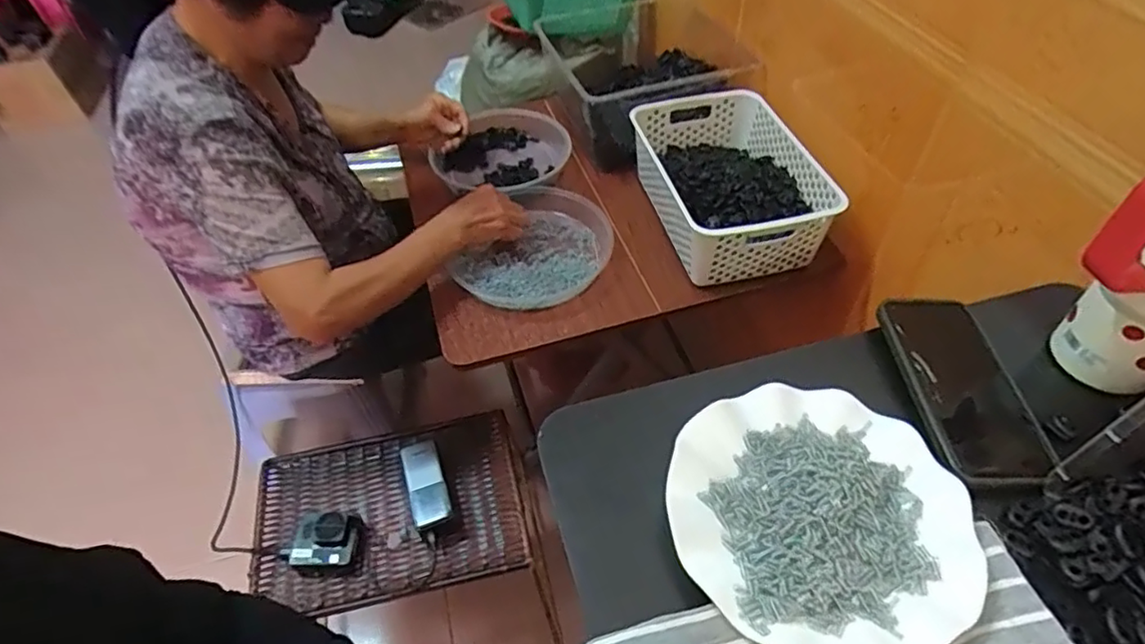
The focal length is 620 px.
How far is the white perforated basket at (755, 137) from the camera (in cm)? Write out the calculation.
Edges: (663, 227), (844, 191)
Physical span ~ 26.7 cm
Span in pixels = sqrt((844 - 663)**2 + (227 - 191)**2) = 185 px
Distance from the camera = focal length * physical span / span in pixels = 620 * 26.7 / 185 = 89.5 cm
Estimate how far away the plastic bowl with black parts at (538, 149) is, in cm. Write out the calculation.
Edges: (428, 154), (572, 148)
Physical span ~ 24.1 cm
Span in pixels = sqrt((572 - 428)**2 + (154 - 148)**2) = 144 px
Distance from the camera = focal length * physical span / span in pixels = 620 * 24.1 / 144 = 103.8 cm
